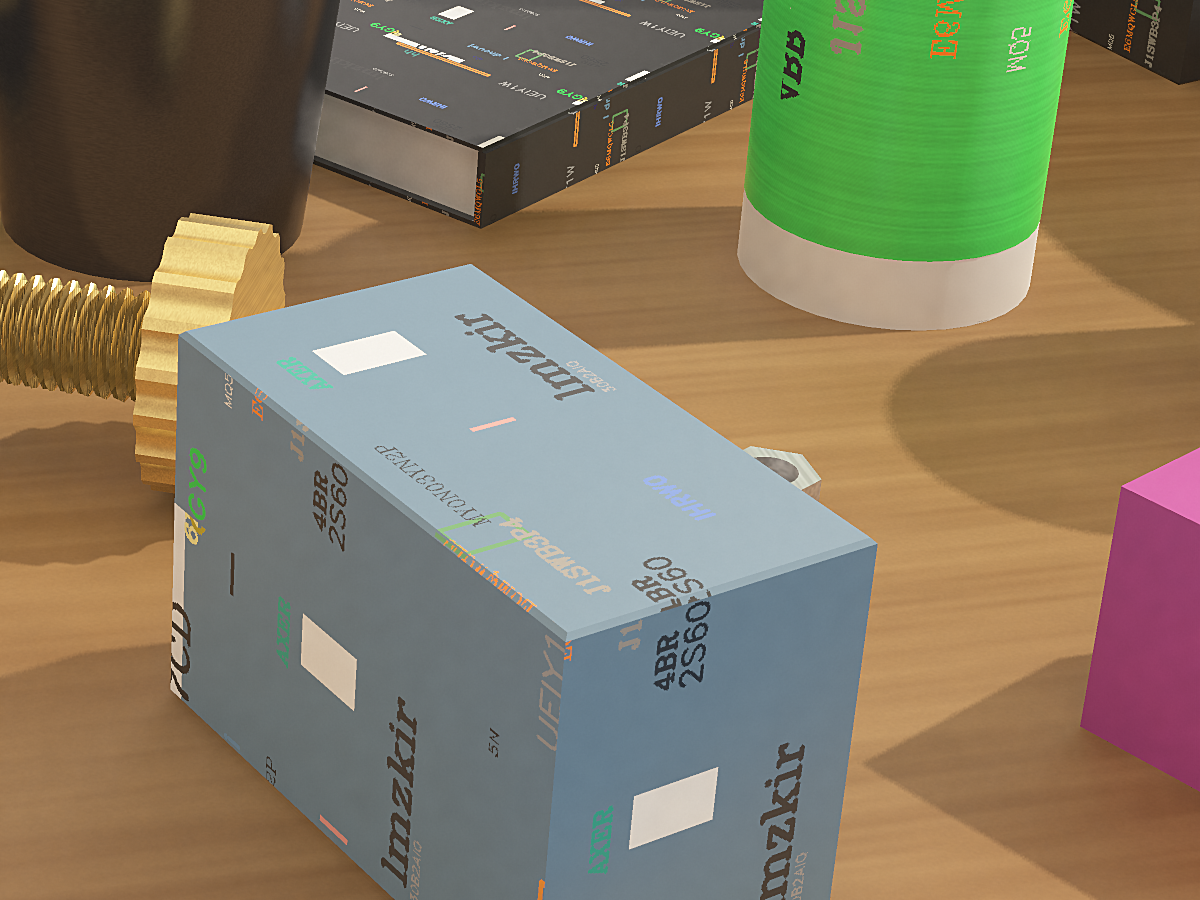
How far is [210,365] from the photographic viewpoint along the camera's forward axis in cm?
50.1

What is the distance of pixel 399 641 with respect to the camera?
47.5 cm

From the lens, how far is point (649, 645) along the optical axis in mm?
450

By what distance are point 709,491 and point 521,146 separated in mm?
237

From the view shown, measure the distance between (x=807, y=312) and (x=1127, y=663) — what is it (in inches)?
6.17

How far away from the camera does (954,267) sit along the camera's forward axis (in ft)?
2.193

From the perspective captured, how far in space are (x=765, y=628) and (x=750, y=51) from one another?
1.058 feet

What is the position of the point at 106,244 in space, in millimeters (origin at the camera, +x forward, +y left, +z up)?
(661, 95, 40)

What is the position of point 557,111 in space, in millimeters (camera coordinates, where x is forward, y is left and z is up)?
(711, 9, 70)

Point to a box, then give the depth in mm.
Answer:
[508,606], 449 mm

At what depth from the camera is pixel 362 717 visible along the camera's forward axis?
1.602 feet

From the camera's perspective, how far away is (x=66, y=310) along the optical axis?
58.3 centimetres

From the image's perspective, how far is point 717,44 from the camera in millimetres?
753

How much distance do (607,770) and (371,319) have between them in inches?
3.68

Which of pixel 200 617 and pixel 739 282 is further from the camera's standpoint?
pixel 739 282

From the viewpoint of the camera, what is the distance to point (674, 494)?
475 mm

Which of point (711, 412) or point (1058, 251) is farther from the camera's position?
point (1058, 251)
